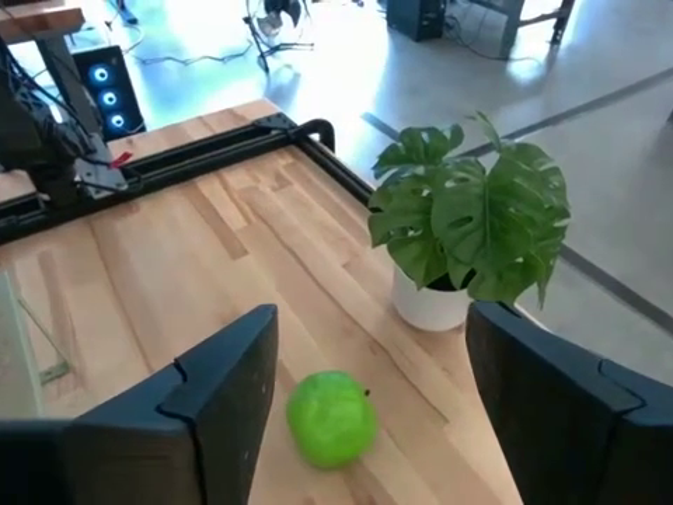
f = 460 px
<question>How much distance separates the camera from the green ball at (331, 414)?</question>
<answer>37.0 cm</answer>
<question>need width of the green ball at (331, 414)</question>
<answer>6.8 cm</answer>
